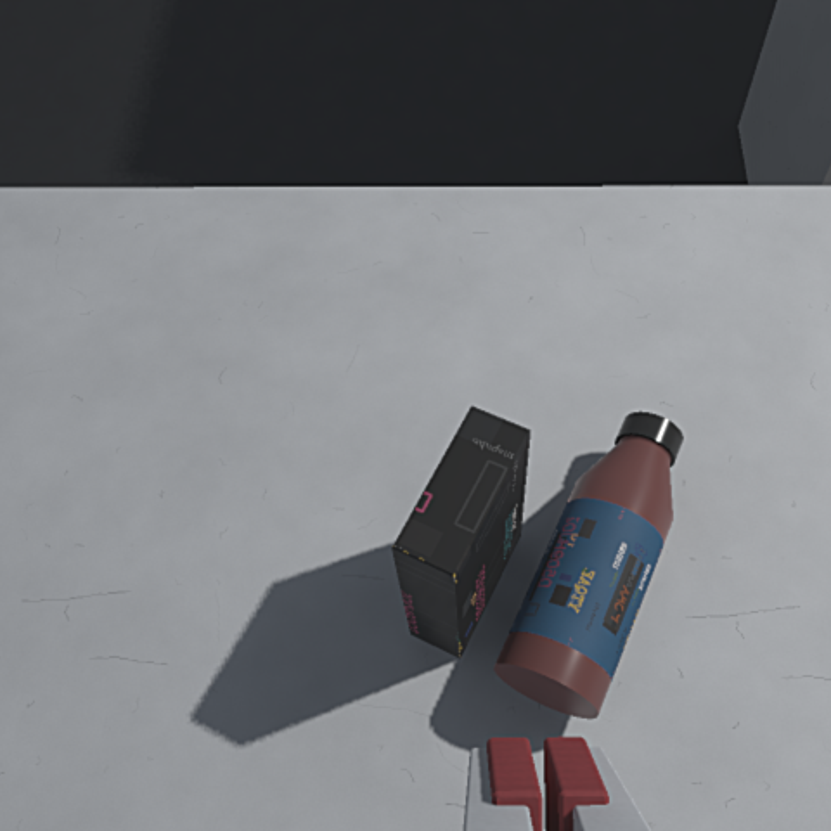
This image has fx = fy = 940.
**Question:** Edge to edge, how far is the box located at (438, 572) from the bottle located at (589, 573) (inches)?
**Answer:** 0.6 inches.

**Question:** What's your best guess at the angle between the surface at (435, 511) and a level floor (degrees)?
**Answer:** 0°.

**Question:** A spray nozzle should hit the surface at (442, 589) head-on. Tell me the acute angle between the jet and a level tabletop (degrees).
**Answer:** 0°.

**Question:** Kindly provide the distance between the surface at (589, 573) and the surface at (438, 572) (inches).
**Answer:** 3.4 inches.

